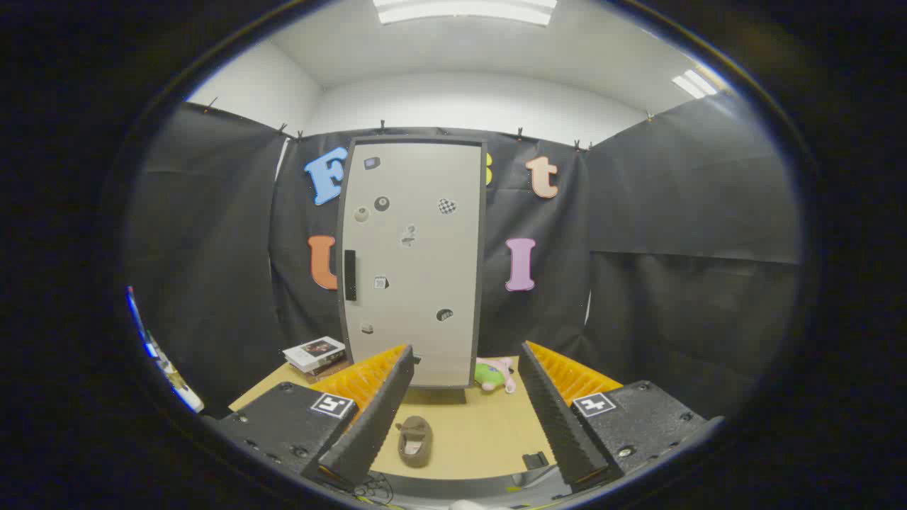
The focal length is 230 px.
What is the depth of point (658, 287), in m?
0.74
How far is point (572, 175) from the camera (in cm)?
114.6
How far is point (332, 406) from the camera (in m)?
0.06
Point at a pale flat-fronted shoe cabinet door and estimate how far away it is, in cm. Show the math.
Position in the image: (411, 262)
Edge pixels: (342, 260), (478, 265)
Size in the image = √((478 − 342)² + (265 − 260)²) = 136 px
Actual size ≈ 33.5 cm
Depth = focal length × actual size ÷ size in the image = 230 × 33.5 ÷ 136 = 56.7 cm
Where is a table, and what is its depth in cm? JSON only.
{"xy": [482, 432], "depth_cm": 49.9}
